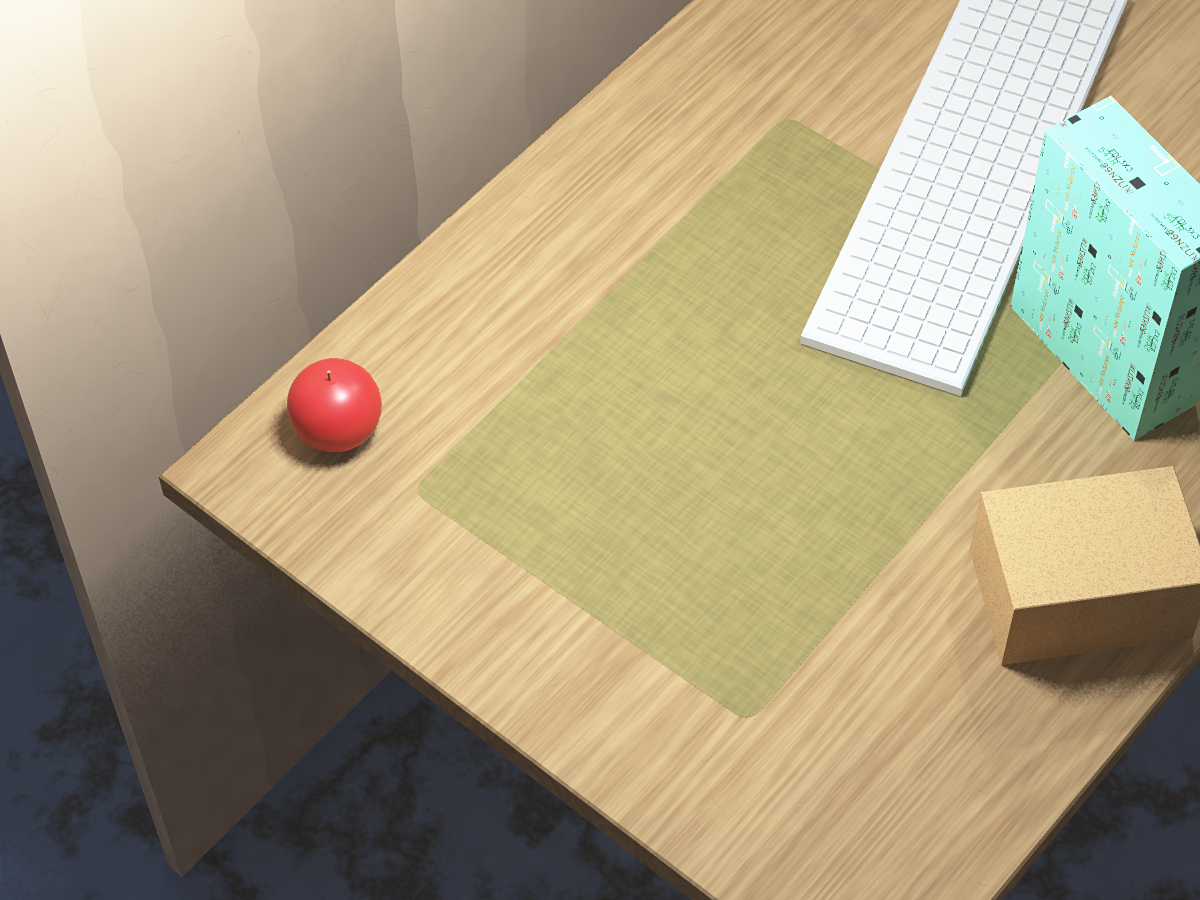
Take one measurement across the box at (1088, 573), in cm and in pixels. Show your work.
True size ≈ 12.2 cm
Edge pixels: (1075, 479), (1099, 650)
Size in the image = √((1099 − 1075)² + (650 − 479)²) = 173 px
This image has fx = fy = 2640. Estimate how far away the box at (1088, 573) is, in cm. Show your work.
Distance from the camera = focal length × true size / size in the image = 2640 × 12.2 / 173 = 186.2 cm
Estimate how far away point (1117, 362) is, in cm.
194.8
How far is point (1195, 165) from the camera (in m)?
2.133
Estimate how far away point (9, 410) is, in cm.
310.1
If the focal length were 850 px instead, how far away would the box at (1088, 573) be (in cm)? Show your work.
Distance from the camera = focal length × true size / size in the image = 850 × 12.2 / 173 = 59.9 cm
